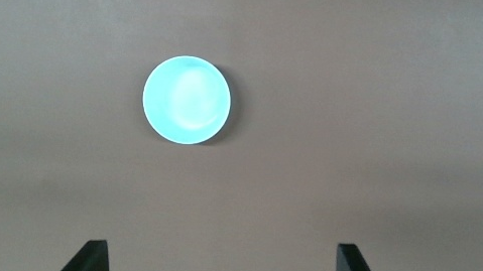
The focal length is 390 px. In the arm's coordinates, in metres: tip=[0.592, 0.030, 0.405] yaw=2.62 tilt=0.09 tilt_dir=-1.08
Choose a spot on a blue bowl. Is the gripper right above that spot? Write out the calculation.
Blue bowl: at (187, 96)
Spot straight below the gripper: (262, 131)
Gap right in the image ≈ -0.109 m
Gap up in the image ≈ 0.053 m
Image right, in the arm's axes = (cos(yaw), sin(yaw)) = (cos(2.62), sin(2.62)) = (-0.867, 0.498)
Image up, in the arm's axes = (-sin(yaw), cos(yaw)) = (-0.498, -0.867)
Move = gap right × image right + gap up × image up = -0.109 × (-0.867, 0.498) + 0.053 × (-0.498, -0.867) = (0.068, -0.100) m
New position = tip + move = (0.592, 0.030) + (0.068, -0.100) = (0.660, -0.070) m
Distance to move = √(0.068² + (-0.100)²) = 0.121 m
Lined up (within 0.02 m)? 0.121 ≥ 0.02, so no
